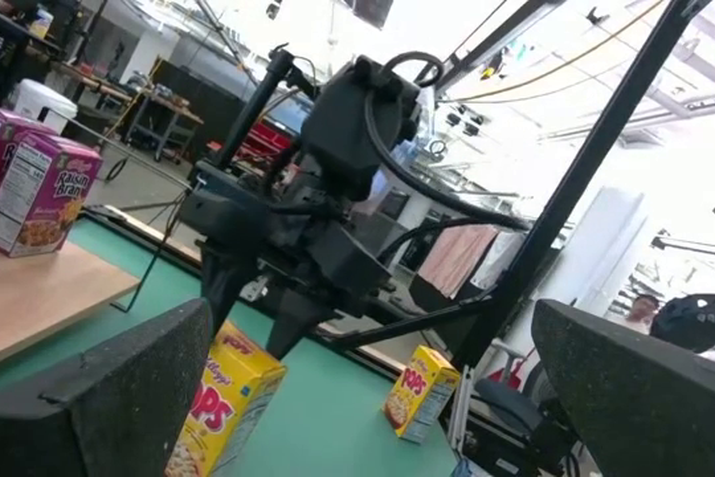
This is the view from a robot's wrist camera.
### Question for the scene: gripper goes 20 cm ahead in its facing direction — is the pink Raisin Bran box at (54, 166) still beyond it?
Yep

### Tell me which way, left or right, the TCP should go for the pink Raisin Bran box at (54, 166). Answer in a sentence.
The lateral correction needed for the pink Raisin Bran box at (54, 166) is to the left.

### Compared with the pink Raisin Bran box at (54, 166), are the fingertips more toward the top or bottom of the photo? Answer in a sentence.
The fingertips are nearer the bottom of the photo than the pink Raisin Bran box at (54, 166).

